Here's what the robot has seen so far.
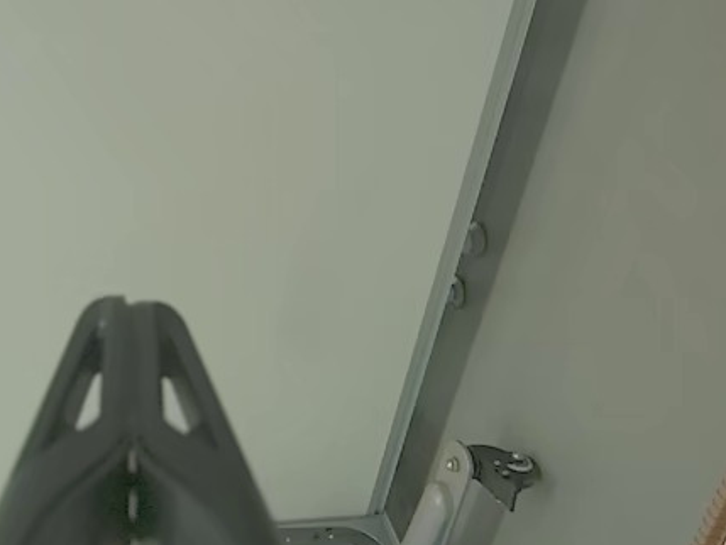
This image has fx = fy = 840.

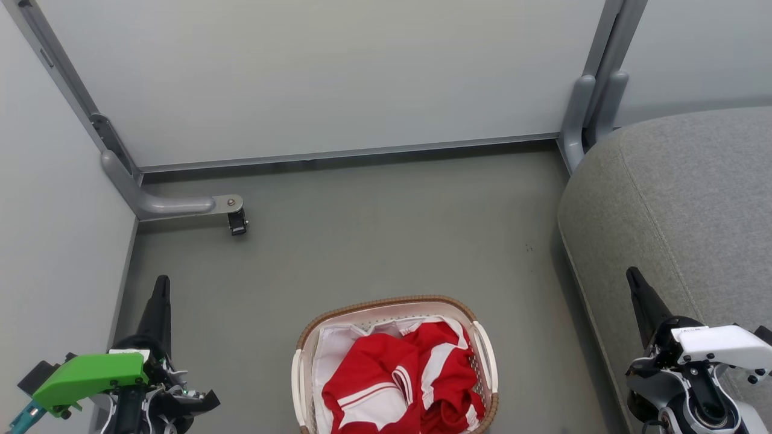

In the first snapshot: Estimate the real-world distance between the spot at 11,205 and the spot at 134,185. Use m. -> 0.112 metres
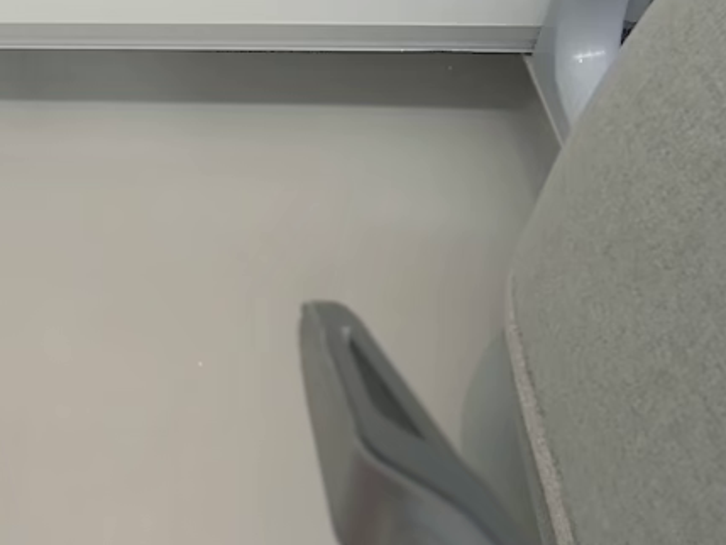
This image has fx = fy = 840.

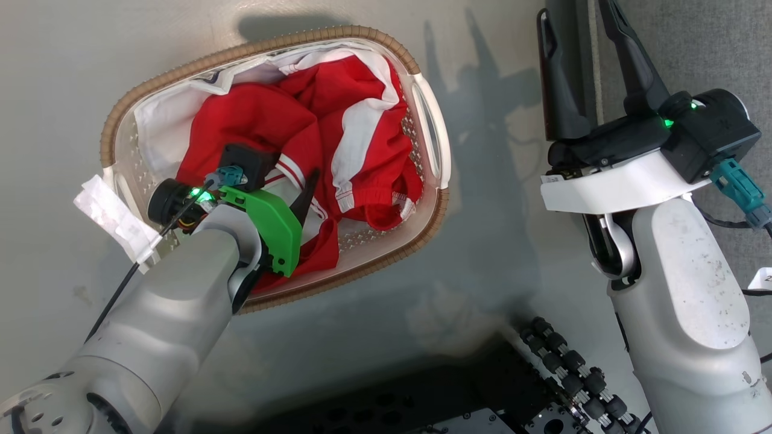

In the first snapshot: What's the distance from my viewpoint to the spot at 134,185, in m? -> 0.722 metres
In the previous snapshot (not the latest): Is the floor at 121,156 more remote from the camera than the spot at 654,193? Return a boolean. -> true
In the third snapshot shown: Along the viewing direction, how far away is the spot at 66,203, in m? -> 0.525 metres
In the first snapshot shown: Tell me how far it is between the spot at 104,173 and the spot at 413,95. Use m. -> 0.277 metres
